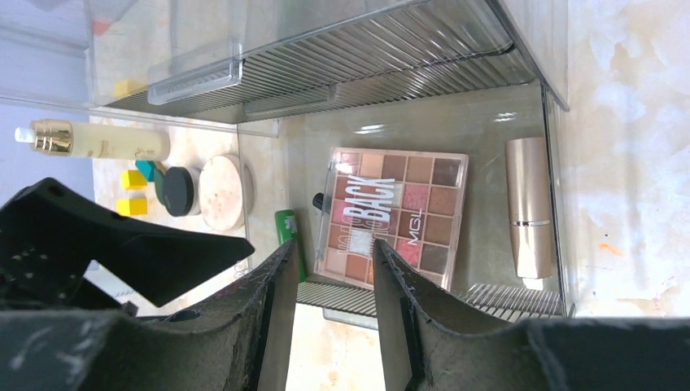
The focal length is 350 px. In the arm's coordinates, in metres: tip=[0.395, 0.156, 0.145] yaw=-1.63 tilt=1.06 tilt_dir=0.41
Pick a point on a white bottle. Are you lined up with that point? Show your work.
White bottle: pixel (61, 138)
Where the gripper would land if lowered vertically: (444, 232)
Offset right in the image ~ -0.401 m
Offset up in the image ~ 0.092 m
Image right, in the arm's axes = (cos(yaw), sin(yaw)) = (cos(-1.63), sin(-1.63)) = (-0.059, -0.998)
Image up, in the arm's axes = (-sin(yaw), cos(yaw)) = (0.998, -0.059)
Move = offset right * image right + offset up * image up = -0.401 * (-0.059, -0.998) + 0.092 * (0.998, -0.059) = (0.115, 0.395) m
Goal = tip + move = (0.395, 0.156) + (0.115, 0.395) = (0.510, 0.551) m
Distance to move = sqrt(0.115**2 + 0.395**2) = 0.411 m
Lined up (within 0.02 m)? 0.411 >= 0.02, so no
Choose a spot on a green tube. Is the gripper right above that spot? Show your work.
Green tube: pixel (286, 219)
Where the gripper would land if lowered vertically: (444, 232)
Offset right in the image ~ -0.147 m
Offset up in the image ~ 0.004 m
Image right, in the arm's axes = (cos(yaw), sin(yaw)) = (cos(-1.63), sin(-1.63)) = (-0.059, -0.998)
Image up, in the arm's axes = (-sin(yaw), cos(yaw)) = (0.998, -0.059)
Move = offset right * image right + offset up * image up = -0.147 * (-0.059, -0.998) + 0.004 * (0.998, -0.059) = (0.013, 0.146) m
Goal = tip + move = (0.395, 0.156) + (0.013, 0.146) = (0.408, 0.302) m
Distance to move = sqrt(0.013**2 + 0.146**2) = 0.147 m
Lined up (within 0.02 m)? 0.147 >= 0.02, so no
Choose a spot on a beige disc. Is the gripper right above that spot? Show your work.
Beige disc: pixel (221, 201)
Where the gripper would land if lowered vertically: (444, 232)
Offset right in the image ~ -0.258 m
Offset up in the image ~ 0.022 m
Image right, in the arm's axes = (cos(yaw), sin(yaw)) = (cos(-1.63), sin(-1.63)) = (-0.059, -0.998)
Image up, in the arm's axes = (-sin(yaw), cos(yaw)) = (0.998, -0.059)
Move = offset right * image right + offset up * image up = -0.258 * (-0.059, -0.998) + 0.022 * (0.998, -0.059) = (0.037, 0.256) m
Goal = tip + move = (0.395, 0.156) + (0.037, 0.256) = (0.432, 0.412) m
Distance to move = sqrt(0.037**2 + 0.256**2) = 0.259 m
Lined up (within 0.02 m)? 0.259 >= 0.02, so no
